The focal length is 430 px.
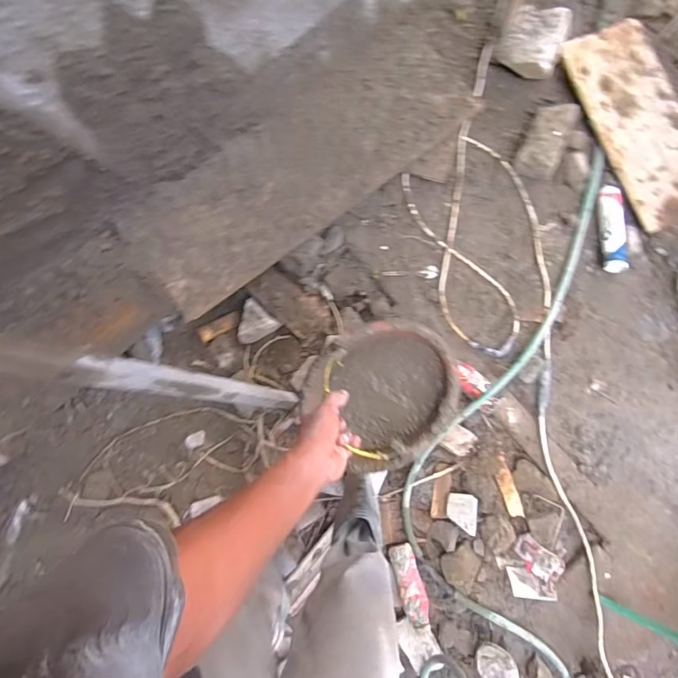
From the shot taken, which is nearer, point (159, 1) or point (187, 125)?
point (159, 1)

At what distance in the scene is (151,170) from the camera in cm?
112.8

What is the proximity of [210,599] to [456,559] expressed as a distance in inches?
38.34

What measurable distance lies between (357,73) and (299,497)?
1215 mm

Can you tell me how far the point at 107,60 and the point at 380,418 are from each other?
875mm

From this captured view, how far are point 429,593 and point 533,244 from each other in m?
0.982

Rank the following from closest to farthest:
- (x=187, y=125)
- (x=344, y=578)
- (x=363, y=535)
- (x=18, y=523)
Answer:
(x=344, y=578) → (x=363, y=535) → (x=187, y=125) → (x=18, y=523)

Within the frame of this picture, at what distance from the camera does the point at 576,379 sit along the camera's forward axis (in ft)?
3.693

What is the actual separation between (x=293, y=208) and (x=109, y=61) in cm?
52.5

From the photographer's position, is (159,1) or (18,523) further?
(18,523)

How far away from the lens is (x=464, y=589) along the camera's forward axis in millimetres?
1168

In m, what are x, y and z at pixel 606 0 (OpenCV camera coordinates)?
(0.810, -1.027, 1.178)

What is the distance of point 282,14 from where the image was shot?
3.207ft

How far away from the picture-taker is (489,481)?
1.157 m

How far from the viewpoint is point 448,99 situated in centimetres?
116.5

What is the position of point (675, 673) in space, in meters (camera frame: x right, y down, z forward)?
(0.820, 0.804, 1.094)

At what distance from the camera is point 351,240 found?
1245 mm

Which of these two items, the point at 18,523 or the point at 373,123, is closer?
the point at 373,123

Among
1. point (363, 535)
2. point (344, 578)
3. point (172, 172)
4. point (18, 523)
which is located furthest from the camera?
point (18, 523)

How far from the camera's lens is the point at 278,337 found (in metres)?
1.282

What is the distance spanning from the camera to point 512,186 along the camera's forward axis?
3.890 feet

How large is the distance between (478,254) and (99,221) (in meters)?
1.059

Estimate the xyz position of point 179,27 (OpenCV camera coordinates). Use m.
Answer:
(-0.329, -0.649, 0.846)
